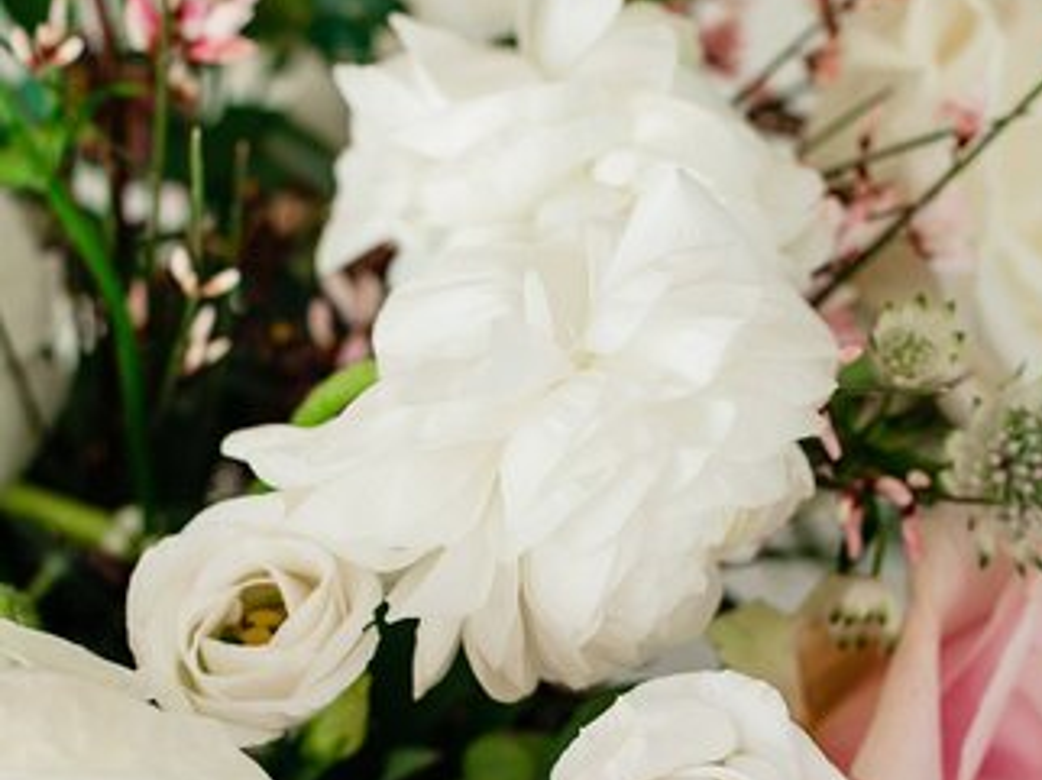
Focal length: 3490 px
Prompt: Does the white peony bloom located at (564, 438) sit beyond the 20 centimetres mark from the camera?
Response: yes

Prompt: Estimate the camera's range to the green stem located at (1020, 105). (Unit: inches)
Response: I'd say 20.2 inches.

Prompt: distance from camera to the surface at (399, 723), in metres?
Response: Somewhere near 0.530 metres.

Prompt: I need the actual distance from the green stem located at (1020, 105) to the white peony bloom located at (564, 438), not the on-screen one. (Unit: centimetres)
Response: roughly 10.6 centimetres

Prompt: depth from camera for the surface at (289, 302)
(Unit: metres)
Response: Maybe 0.629 metres.

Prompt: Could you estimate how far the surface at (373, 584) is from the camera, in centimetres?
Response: Approximately 46.2 centimetres.

